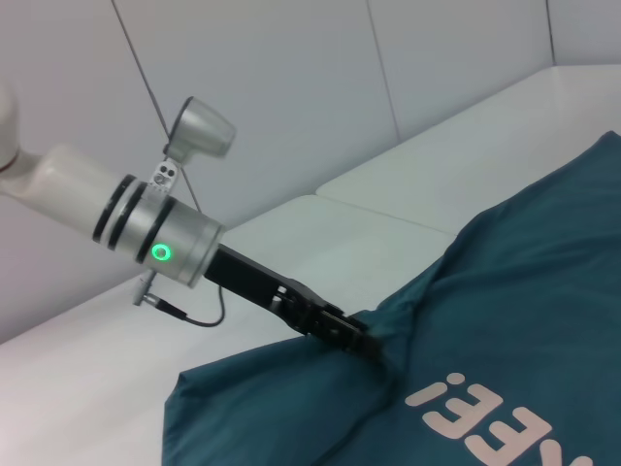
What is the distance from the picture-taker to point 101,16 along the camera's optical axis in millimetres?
779

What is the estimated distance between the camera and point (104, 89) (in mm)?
802

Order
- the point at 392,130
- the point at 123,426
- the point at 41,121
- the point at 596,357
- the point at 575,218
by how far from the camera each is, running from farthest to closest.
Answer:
the point at 392,130
the point at 41,121
the point at 575,218
the point at 123,426
the point at 596,357

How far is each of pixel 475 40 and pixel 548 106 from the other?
199 millimetres

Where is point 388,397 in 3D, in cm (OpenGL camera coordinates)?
(5.7, -12.7, -46.2)

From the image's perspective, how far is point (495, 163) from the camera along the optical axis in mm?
834

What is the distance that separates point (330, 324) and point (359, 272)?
0.200 meters

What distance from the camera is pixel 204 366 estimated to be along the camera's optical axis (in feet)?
1.838

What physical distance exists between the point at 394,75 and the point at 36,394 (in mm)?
734

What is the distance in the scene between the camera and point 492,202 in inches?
28.73

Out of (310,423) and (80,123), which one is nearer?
(310,423)

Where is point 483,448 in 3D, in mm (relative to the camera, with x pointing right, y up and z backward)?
(111, -141, -393)

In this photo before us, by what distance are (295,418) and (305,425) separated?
0.043 ft

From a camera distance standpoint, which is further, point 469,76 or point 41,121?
point 469,76

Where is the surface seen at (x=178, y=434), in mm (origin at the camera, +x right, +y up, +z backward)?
(-117, -168, -501)

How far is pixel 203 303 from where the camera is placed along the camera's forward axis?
722mm

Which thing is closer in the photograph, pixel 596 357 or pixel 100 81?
pixel 596 357

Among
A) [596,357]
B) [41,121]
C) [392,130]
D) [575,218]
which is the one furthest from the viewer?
[392,130]

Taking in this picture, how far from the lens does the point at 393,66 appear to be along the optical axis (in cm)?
101.7

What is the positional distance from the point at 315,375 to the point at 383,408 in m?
0.080

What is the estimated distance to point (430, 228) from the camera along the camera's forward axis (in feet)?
2.352

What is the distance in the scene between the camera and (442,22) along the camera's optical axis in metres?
1.042

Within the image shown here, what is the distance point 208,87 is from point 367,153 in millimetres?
310
